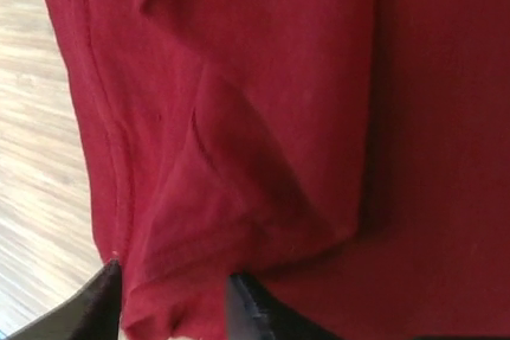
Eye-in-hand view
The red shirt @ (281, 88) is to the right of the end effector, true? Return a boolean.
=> true
